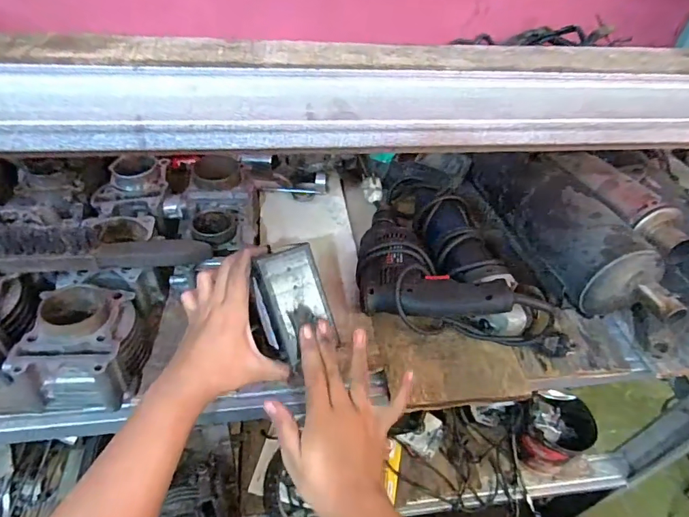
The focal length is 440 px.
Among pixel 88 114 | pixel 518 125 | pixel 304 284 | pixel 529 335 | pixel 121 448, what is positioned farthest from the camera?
pixel 529 335

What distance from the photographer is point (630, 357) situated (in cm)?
61.2

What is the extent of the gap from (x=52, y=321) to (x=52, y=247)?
88 mm

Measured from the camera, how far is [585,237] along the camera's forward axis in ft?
1.803

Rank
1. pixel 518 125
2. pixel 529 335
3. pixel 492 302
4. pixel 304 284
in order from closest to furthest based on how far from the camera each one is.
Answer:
pixel 518 125, pixel 304 284, pixel 492 302, pixel 529 335

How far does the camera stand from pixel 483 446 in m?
1.033

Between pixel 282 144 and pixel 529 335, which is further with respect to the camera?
pixel 529 335

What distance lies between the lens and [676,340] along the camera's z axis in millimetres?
587

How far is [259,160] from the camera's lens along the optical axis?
0.766 metres

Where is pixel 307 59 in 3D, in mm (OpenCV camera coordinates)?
(-21, -110, 247)

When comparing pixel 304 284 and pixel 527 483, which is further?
pixel 527 483

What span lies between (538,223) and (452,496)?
68.0cm

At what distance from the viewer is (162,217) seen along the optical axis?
2.161 ft

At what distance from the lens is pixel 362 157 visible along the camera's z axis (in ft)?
2.638

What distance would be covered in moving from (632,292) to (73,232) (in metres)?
0.656

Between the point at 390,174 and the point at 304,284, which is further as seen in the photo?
the point at 390,174

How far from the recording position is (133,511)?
362 mm

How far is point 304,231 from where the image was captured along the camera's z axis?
0.716 meters

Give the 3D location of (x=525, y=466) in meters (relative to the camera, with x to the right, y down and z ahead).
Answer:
(0.420, 0.484, 1.031)

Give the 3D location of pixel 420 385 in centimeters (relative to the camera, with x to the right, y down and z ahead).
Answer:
(9.1, 15.2, 53.6)

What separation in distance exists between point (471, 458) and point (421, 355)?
0.586 meters

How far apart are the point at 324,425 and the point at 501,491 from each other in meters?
0.786

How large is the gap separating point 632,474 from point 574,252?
773 mm
